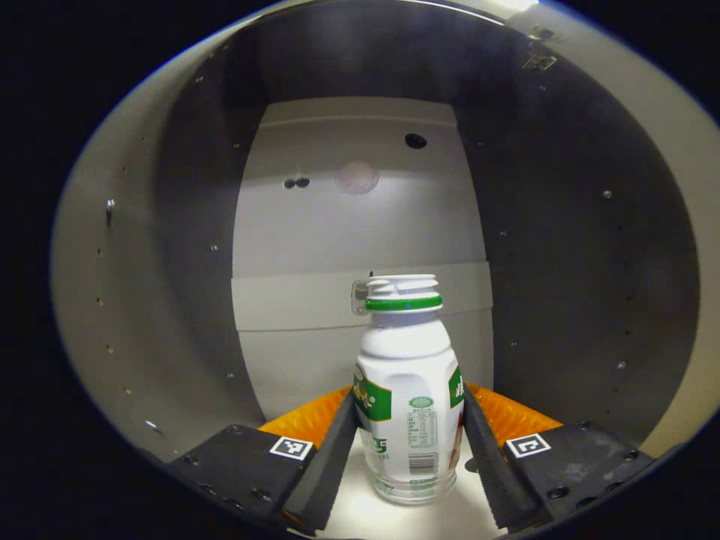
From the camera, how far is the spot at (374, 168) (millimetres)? 318 mm
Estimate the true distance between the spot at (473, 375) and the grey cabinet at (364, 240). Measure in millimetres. 281 mm
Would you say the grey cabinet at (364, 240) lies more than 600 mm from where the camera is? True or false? false
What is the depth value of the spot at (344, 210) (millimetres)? 309 mm
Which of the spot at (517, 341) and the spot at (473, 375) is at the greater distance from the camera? the spot at (473, 375)
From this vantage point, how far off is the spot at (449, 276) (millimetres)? 305 mm
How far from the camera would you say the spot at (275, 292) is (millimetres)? 291 mm
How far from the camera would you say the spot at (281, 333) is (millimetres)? 287 mm
